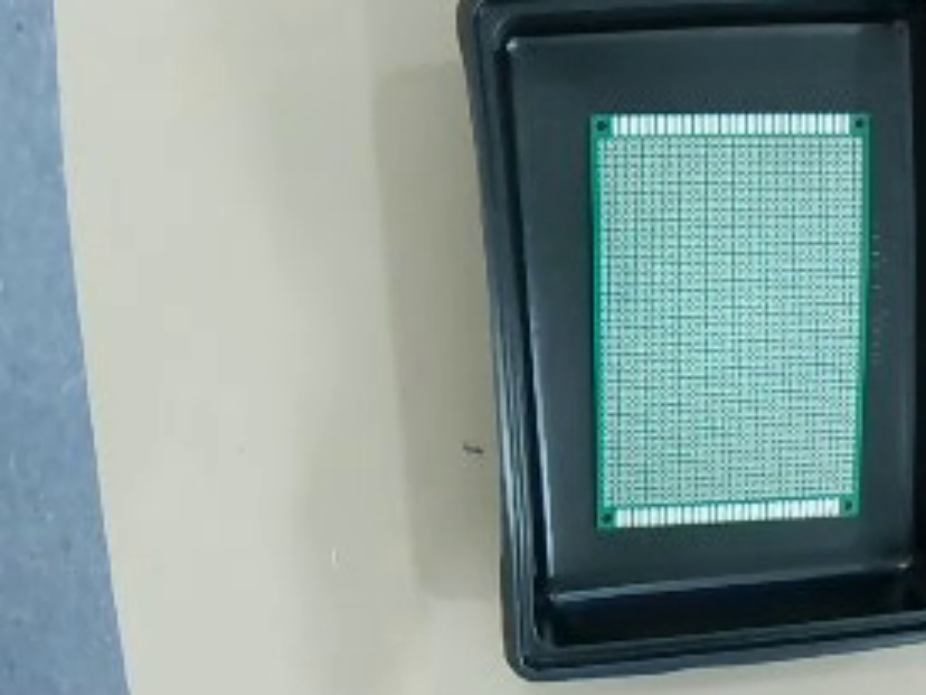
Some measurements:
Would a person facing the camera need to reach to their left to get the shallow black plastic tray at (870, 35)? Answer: Yes
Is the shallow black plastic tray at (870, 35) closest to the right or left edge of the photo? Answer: Right
